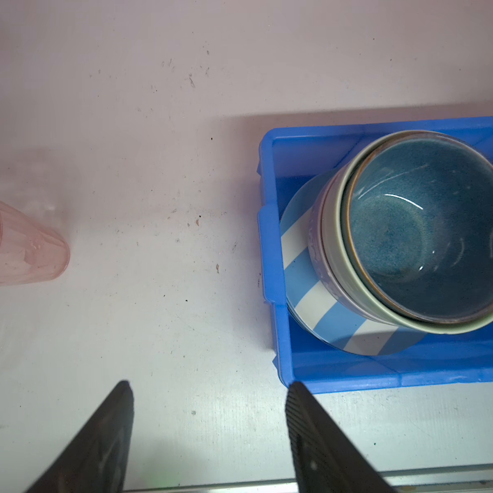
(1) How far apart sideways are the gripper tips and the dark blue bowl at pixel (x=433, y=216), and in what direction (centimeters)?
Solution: 21.8 centimeters right.
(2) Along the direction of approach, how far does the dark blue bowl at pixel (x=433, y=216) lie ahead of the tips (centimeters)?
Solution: 18.3 centimeters.
